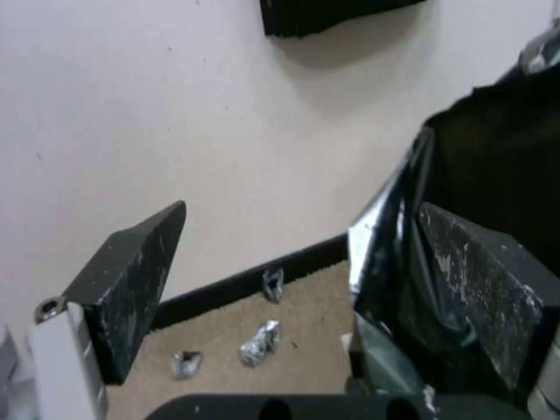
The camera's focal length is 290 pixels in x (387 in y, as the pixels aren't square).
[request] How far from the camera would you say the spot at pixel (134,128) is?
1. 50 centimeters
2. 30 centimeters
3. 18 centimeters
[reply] 1
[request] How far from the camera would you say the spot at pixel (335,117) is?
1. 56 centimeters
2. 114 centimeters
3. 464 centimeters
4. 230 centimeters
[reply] 1
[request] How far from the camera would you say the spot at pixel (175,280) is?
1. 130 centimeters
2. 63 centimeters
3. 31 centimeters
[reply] 2
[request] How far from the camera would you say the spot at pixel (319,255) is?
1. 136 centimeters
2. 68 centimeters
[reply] 2
